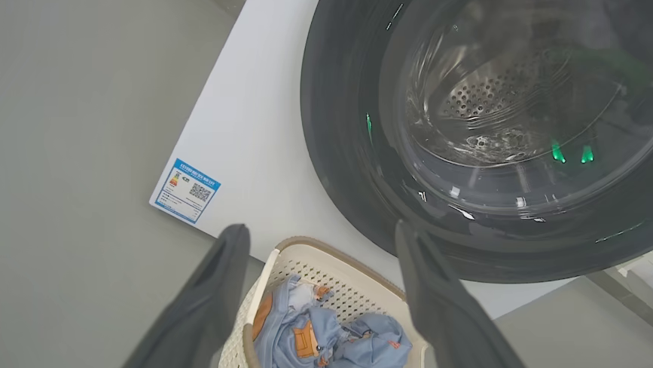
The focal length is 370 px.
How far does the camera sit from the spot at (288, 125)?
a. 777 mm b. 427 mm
b.
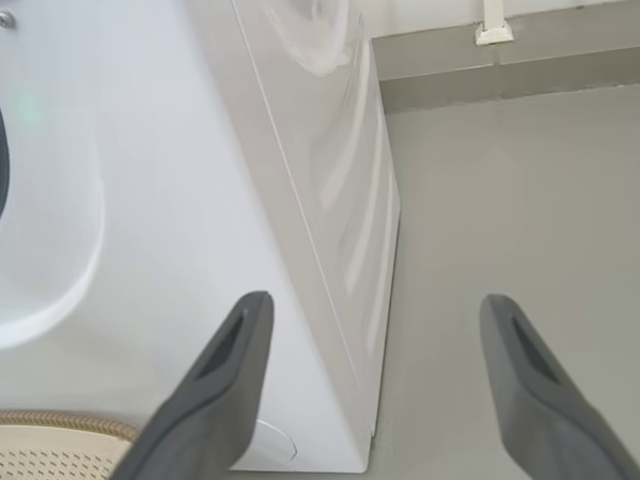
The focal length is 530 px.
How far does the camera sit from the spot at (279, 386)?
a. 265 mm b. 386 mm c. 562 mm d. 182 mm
b.
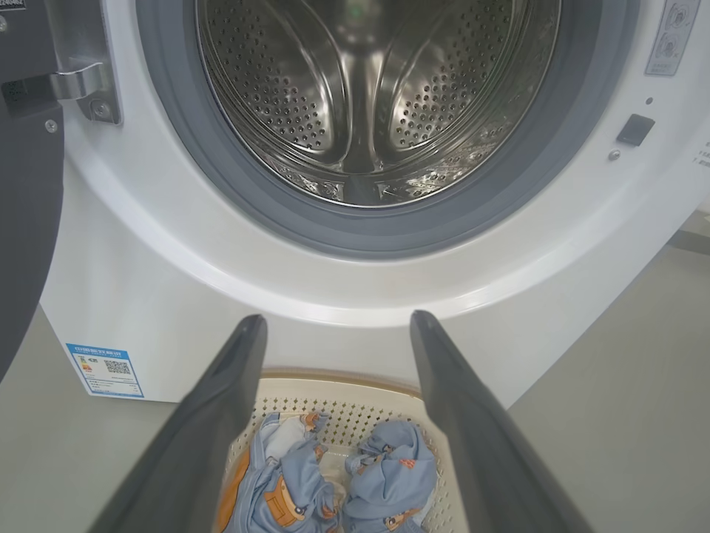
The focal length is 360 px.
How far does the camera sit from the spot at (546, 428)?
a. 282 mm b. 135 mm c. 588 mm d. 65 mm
c.
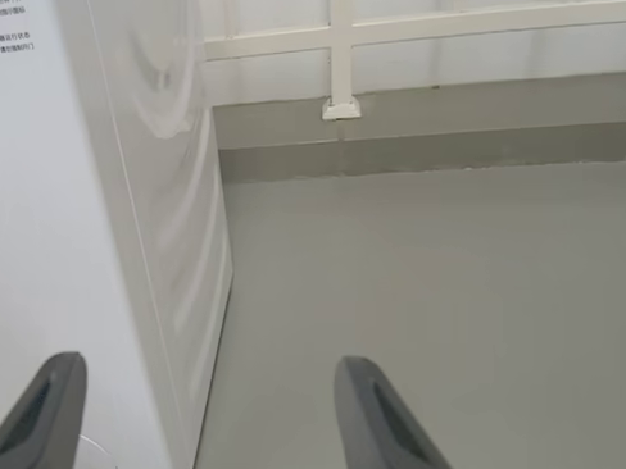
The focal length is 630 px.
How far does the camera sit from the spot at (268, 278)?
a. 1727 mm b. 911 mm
b.
